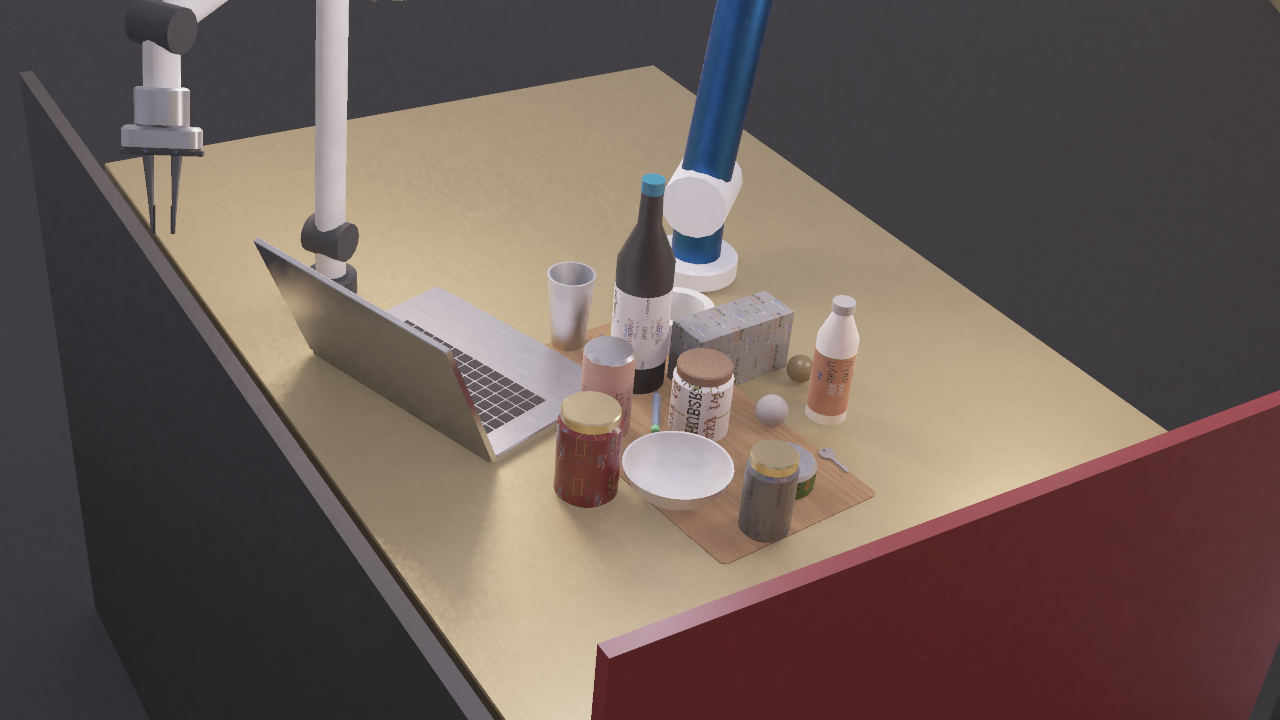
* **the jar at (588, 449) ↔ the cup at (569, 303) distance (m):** 0.34
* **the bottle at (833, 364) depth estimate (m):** 2.10
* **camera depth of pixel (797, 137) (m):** 5.00
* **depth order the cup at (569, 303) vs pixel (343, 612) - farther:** cup at (569, 303)
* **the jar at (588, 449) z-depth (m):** 1.91
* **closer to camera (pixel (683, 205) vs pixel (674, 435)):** pixel (674, 435)
